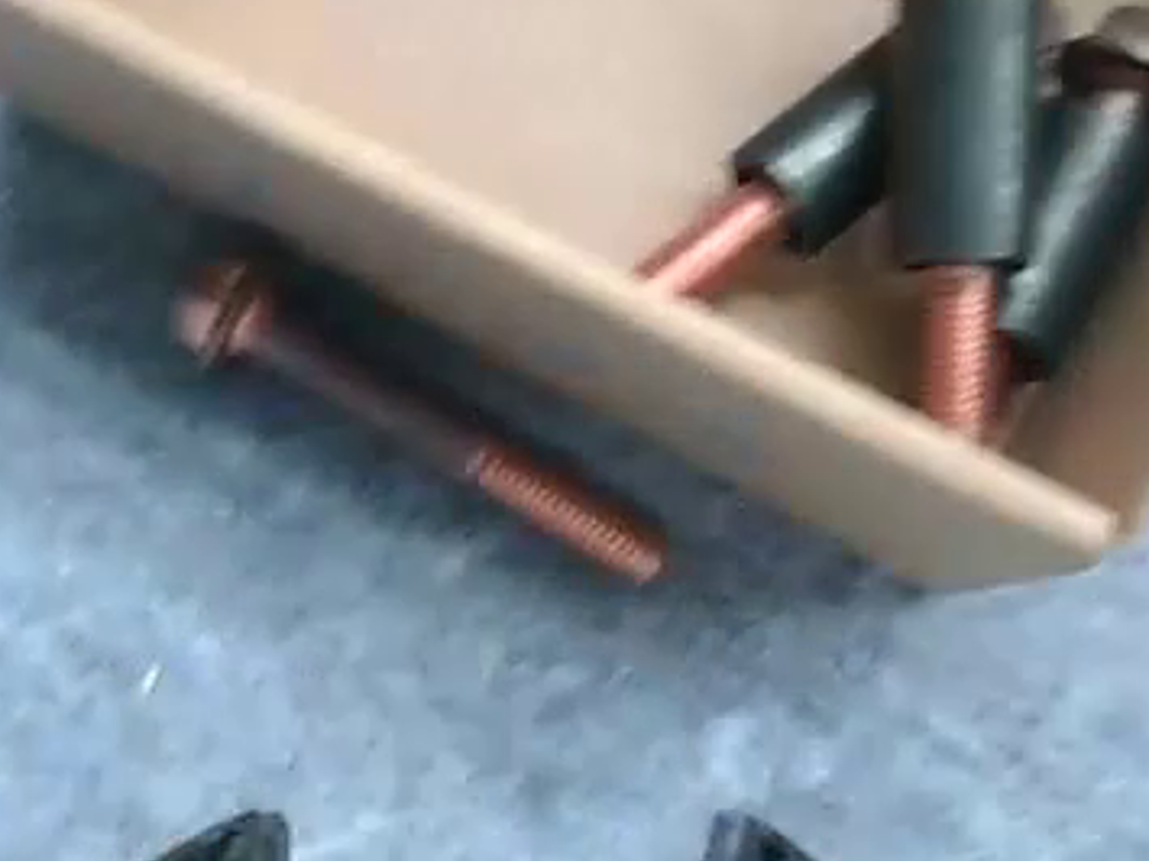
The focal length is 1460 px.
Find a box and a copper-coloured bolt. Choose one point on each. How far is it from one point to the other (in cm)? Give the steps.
Box: at (464, 43), depth ≈ 21.0 cm
Copper-coloured bolt: at (228, 318), depth ≈ 19.5 cm
Difference in the image plane ≈ 5.3 cm
Depth difference = 21.0 − 19.5 = 1.5 cm
Distance = √(difference in the image plane² + depth difference²) = √(5.3² + 1.5²) = 5.5 cm
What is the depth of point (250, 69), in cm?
21.0
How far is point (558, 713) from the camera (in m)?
0.202
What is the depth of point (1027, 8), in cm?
17.4
